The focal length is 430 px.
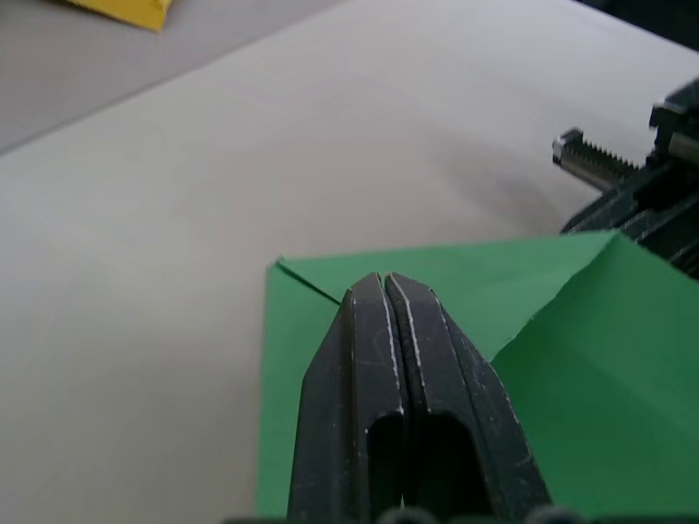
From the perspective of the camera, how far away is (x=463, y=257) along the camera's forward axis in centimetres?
12.0

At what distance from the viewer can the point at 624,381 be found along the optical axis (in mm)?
103

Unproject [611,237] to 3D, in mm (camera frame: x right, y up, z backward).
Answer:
(73, 7, -119)

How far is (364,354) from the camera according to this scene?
0.209ft

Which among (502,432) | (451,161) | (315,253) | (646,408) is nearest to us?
(502,432)

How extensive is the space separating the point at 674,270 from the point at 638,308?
0.054ft

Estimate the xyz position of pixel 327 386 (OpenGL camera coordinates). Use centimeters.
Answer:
(-0.3, -1.8, -6.1)

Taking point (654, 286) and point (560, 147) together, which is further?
point (560, 147)

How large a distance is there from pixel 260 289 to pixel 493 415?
8.5cm

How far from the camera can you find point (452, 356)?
6.6 cm

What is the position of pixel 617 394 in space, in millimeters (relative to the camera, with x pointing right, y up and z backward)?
(65, -32, -103)

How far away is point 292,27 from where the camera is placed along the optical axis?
260mm

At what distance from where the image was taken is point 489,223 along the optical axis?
0.17 m

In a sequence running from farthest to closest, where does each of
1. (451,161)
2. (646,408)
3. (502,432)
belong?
(451,161) → (646,408) → (502,432)

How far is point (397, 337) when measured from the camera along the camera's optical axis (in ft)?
0.23

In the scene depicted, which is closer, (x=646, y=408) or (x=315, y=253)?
(x=646, y=408)

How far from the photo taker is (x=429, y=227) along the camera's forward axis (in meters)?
0.17

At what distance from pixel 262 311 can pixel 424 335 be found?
0.07 meters

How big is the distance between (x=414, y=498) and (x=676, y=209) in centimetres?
11.9

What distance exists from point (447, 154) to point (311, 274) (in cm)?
10.4

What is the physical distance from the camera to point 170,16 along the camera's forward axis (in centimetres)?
23.2

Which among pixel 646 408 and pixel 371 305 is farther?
pixel 646 408
